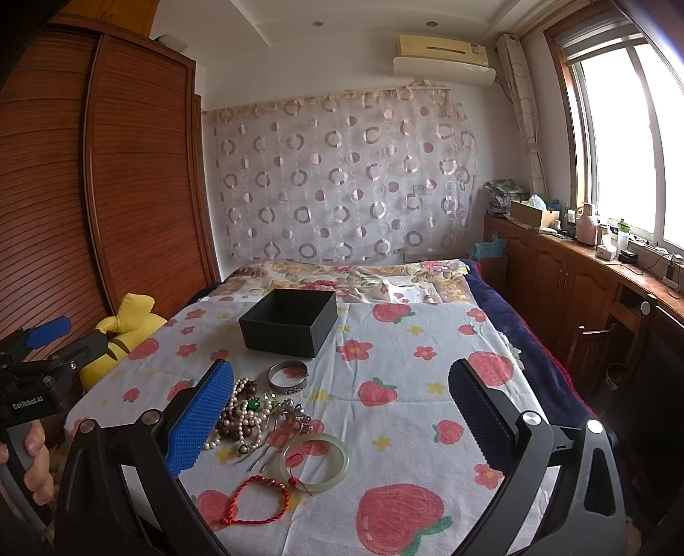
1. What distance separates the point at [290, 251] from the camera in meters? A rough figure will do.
2.4
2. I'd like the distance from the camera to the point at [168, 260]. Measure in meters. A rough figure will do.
1.1
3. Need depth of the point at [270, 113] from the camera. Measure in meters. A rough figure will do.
1.9
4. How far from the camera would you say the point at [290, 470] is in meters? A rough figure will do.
0.2
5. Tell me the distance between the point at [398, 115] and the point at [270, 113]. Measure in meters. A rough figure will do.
1.1
